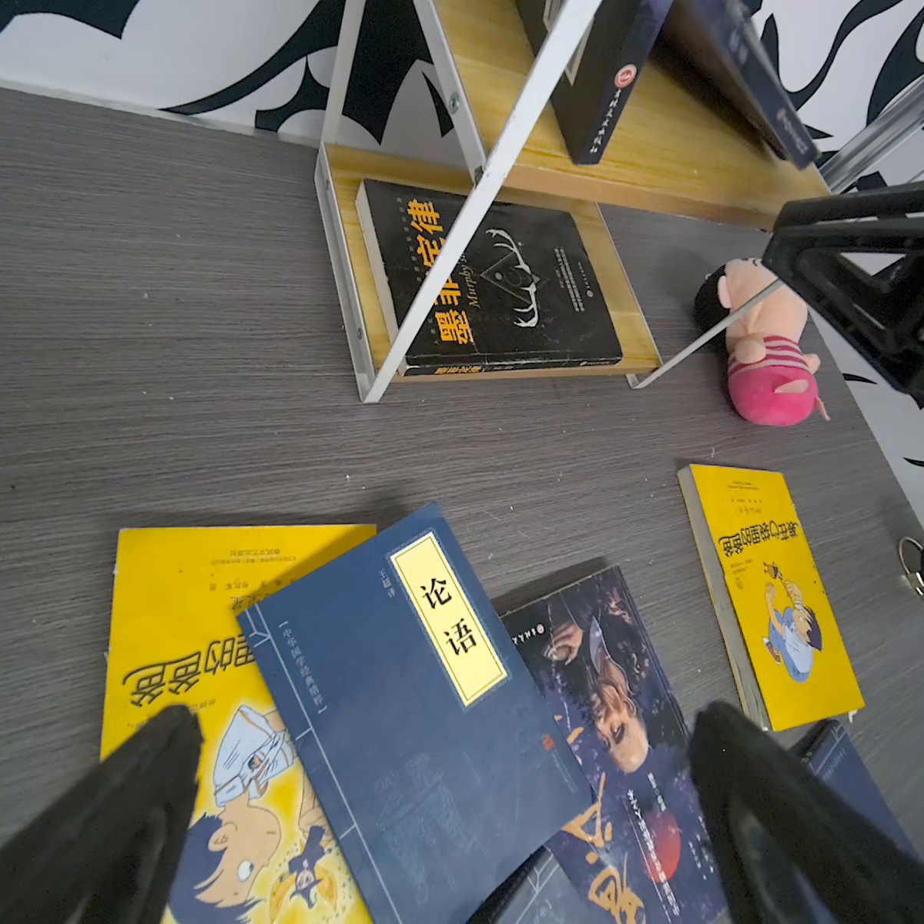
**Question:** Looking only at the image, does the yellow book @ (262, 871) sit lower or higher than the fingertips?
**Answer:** In the image, the yellow book @ (262, 871) appears lower than the fingertips.

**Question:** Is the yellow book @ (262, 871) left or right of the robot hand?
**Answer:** I'd say left.

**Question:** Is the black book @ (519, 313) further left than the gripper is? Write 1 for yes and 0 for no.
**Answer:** 0

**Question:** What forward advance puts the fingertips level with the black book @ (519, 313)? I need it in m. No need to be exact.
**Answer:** Close to 0.35 m.

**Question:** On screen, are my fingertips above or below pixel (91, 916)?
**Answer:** The fingertips appear above pixel (91, 916) in the image.

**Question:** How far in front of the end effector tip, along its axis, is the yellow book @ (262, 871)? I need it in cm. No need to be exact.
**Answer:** That'd be 8 cm.

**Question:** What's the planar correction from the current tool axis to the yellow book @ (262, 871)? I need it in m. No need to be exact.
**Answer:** Go 0.09 m to the left and 0.20 m down.

